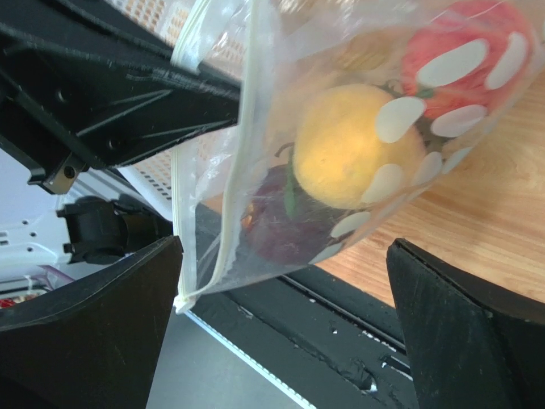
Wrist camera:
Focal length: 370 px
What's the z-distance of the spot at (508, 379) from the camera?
0.066 m
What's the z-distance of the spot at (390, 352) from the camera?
0.390 m
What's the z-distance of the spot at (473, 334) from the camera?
0.078 m
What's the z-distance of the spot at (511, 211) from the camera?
0.329 m
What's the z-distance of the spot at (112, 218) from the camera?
0.508 m
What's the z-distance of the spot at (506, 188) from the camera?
0.332 m
